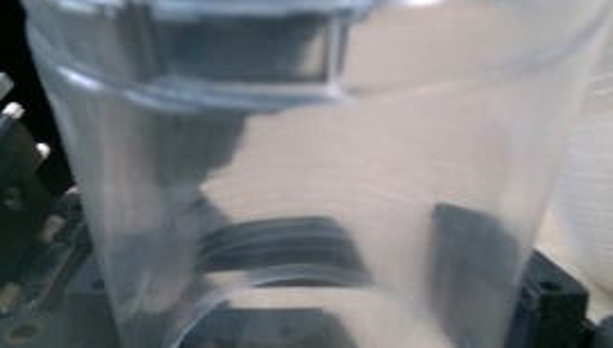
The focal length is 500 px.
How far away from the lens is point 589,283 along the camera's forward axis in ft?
0.72

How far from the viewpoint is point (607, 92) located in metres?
0.15

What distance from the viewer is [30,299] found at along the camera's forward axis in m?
0.15

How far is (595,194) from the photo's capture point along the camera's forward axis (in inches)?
6.88

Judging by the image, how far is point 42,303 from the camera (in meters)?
0.14

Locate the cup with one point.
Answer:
[287,221]

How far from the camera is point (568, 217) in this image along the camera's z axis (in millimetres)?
195
